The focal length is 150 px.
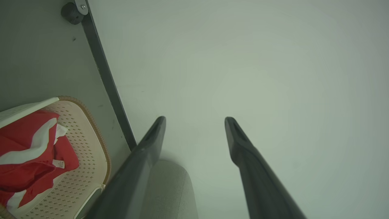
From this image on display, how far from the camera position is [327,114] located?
588 mm

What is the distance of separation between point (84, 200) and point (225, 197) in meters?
0.786

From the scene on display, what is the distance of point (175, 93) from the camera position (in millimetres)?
623

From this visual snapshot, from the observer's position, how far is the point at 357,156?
657 millimetres

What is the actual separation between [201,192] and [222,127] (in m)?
0.509

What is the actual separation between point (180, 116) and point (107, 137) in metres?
0.342

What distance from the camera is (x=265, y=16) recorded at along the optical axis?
46.0 cm

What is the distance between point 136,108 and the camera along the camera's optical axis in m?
0.675

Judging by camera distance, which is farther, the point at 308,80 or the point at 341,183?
the point at 341,183

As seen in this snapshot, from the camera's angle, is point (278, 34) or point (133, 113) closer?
point (278, 34)

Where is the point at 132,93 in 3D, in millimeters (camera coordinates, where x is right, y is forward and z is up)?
(-280, 639, 101)

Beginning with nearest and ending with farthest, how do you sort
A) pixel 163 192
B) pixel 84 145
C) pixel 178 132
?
pixel 84 145, pixel 163 192, pixel 178 132

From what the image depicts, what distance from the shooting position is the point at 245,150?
7.9 centimetres

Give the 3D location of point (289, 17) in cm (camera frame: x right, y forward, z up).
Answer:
(30.0, 45.4, 31.6)

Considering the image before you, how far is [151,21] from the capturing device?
49.9 cm

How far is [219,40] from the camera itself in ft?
1.671

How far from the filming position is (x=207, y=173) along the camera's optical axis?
83.7 centimetres

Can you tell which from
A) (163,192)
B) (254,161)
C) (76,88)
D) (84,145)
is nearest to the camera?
(254,161)

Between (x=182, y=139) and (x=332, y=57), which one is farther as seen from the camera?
(x=182, y=139)

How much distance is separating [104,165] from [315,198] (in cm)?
113.0

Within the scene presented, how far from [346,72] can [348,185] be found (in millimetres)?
660

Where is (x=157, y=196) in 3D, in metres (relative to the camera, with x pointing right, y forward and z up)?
(-0.165, 0.610, -0.339)

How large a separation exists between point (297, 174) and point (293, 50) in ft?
2.093
